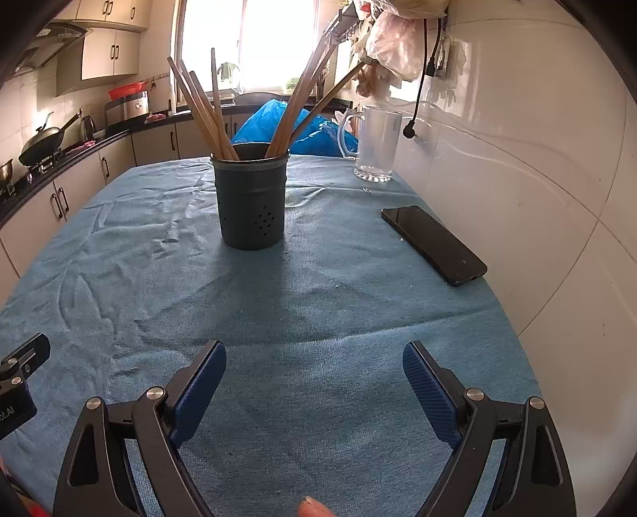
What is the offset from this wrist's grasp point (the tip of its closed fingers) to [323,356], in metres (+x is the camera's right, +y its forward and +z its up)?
(0.006, 0.045, -0.023)

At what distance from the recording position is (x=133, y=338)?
0.161 m

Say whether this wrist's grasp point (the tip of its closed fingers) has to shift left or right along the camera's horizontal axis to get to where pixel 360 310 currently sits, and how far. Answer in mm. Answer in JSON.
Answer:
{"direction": "right", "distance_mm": 40}

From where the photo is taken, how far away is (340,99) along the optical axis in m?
1.395

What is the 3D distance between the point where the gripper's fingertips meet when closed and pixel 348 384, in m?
0.054

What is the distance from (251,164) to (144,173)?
46.6 cm

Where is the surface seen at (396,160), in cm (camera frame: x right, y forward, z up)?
(28.0, 73.2, 39.2)

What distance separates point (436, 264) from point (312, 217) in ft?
0.558

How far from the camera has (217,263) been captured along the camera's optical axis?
0.785ft

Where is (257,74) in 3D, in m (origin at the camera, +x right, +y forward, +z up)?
(-0.450, 1.432, 1.610)

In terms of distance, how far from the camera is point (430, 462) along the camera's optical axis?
11.2cm

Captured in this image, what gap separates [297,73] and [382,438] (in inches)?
85.87

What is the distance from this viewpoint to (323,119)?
2.382 feet

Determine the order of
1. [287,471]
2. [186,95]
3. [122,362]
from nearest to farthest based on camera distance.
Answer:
1. [287,471]
2. [122,362]
3. [186,95]

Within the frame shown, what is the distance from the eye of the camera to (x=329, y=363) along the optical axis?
0.170 m

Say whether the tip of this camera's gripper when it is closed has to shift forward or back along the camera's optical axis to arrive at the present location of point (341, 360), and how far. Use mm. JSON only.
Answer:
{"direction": "forward", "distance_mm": 43}

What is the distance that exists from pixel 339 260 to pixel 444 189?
16.44 inches

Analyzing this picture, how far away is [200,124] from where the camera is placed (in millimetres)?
195

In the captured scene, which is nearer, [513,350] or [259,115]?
[513,350]

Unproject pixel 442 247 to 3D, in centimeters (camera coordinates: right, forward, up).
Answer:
(16.5, 28.3, 3.6)

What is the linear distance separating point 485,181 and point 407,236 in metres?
0.254

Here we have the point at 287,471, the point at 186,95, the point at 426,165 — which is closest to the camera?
the point at 287,471

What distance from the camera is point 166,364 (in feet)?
0.497

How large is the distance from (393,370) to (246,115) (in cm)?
150.6

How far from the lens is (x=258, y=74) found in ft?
4.699

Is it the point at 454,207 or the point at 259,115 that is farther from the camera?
the point at 259,115

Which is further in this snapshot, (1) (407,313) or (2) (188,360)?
(1) (407,313)
